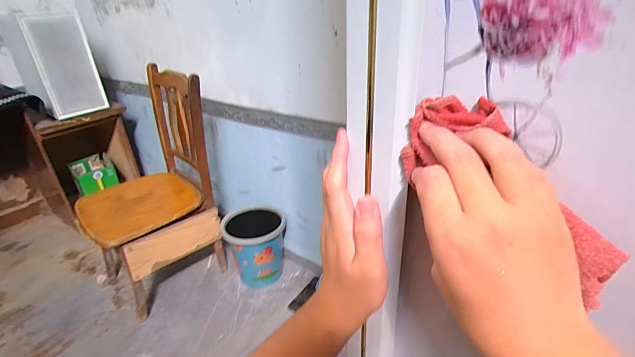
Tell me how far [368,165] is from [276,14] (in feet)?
3.265

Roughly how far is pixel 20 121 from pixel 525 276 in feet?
6.425

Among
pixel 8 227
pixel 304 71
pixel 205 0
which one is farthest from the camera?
pixel 8 227

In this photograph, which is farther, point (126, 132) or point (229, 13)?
point (126, 132)

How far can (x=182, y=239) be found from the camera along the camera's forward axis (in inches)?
51.79

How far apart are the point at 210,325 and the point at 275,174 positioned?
628 mm

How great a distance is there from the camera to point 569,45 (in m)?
0.225

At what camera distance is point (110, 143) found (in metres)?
1.882

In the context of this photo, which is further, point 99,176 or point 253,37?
point 99,176

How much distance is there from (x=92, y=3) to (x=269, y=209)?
1.369 m

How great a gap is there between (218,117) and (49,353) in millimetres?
1012

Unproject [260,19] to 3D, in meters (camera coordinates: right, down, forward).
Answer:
(-0.193, -0.534, 1.201)

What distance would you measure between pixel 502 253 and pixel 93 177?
6.465ft

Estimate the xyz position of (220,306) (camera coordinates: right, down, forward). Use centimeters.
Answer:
(-38.2, 50.1, 138.2)

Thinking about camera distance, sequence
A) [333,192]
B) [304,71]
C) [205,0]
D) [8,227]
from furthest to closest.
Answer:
[8,227], [205,0], [304,71], [333,192]

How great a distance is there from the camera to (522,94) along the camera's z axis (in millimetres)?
252

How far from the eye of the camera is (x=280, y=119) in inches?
51.75

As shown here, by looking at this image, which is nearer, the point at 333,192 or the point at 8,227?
the point at 333,192

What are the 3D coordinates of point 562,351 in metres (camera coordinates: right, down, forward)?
(0.135, 0.096, 0.196)

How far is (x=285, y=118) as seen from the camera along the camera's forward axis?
129.7 centimetres

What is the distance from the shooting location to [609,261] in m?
0.224

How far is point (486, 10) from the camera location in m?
0.246

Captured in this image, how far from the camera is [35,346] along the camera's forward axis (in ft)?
3.934
